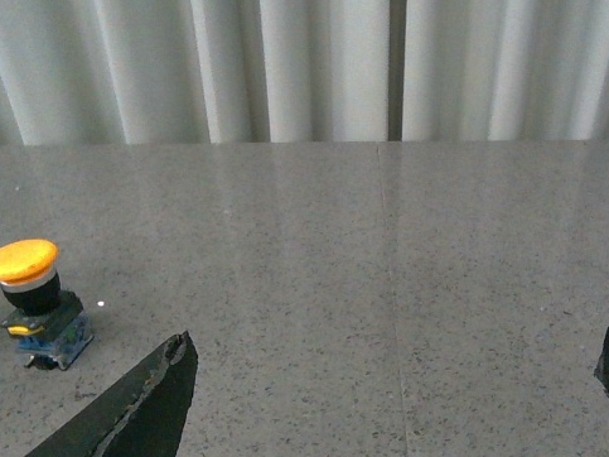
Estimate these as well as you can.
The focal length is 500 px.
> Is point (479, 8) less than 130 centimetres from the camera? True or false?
True
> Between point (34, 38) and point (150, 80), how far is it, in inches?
5.6 inches
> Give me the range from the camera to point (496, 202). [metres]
0.492 metres
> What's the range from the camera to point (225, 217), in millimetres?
489 millimetres
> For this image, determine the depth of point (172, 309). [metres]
0.368 metres
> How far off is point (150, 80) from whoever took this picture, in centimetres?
66.9 centimetres
